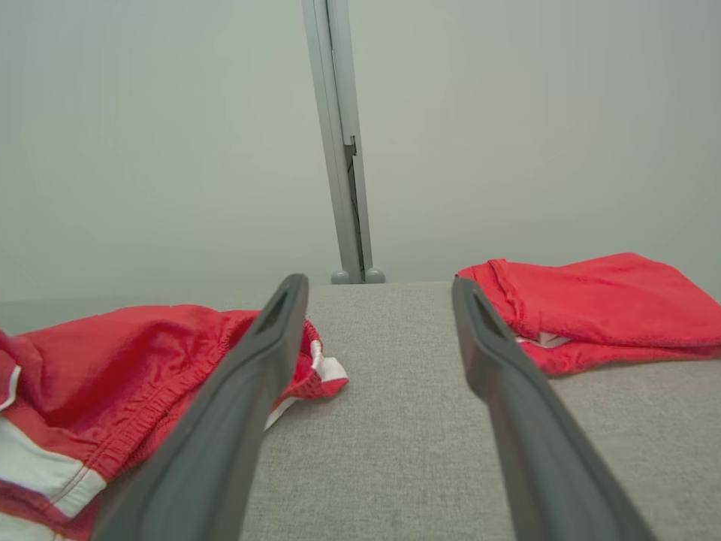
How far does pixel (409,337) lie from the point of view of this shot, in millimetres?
327 mm.
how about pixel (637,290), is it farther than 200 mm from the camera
Yes.
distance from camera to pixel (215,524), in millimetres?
54 mm.
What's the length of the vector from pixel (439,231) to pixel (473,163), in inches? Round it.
5 in.
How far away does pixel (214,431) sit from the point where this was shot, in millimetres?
64 mm.
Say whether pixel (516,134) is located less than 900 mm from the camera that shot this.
Yes.
